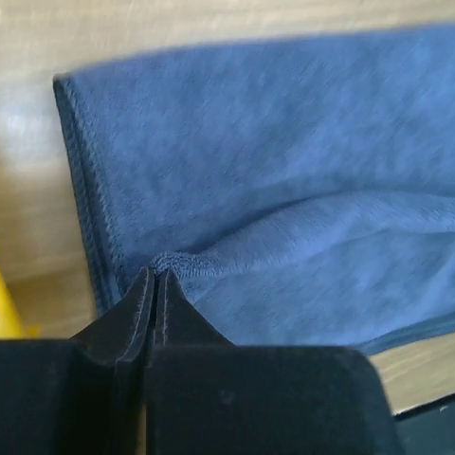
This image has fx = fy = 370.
How far away from the fingertips is the navy towel located at column 296, row 174 (cm)?
11.0 cm

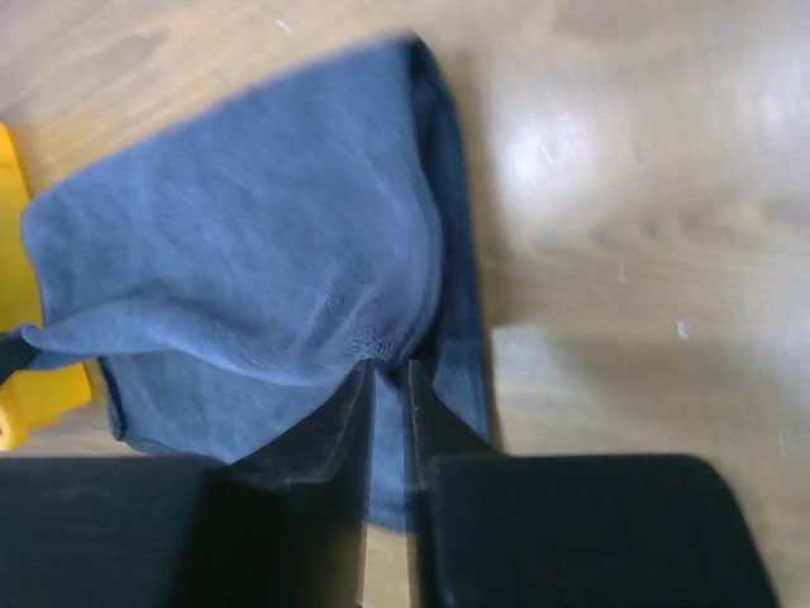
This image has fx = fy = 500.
How far away from the fingertips is the navy towel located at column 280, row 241 (cm)?
10.1 cm

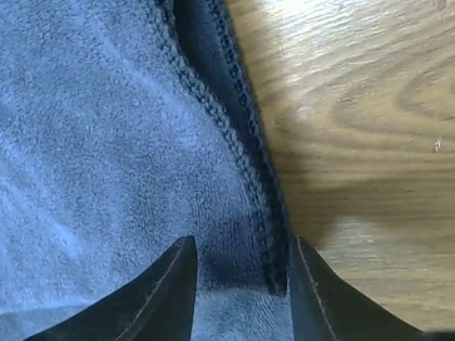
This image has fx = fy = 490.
How far away from the fingertips is the navy towel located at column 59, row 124 (cm)?
8.6 cm

